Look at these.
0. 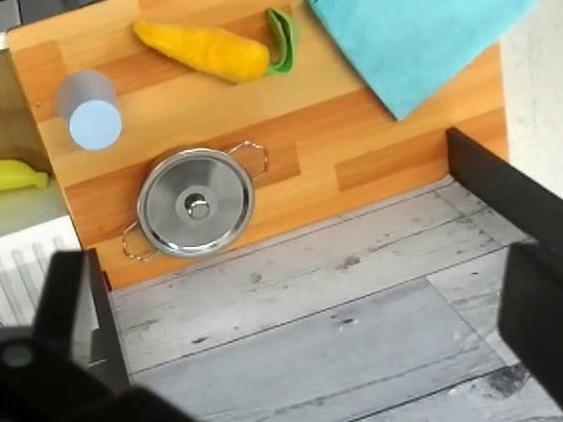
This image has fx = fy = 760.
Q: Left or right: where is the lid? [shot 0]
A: left
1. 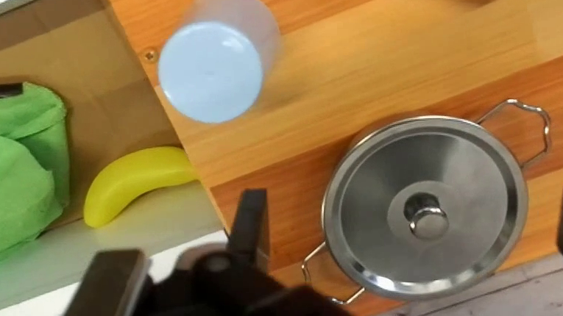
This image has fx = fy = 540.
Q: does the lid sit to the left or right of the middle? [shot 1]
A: right
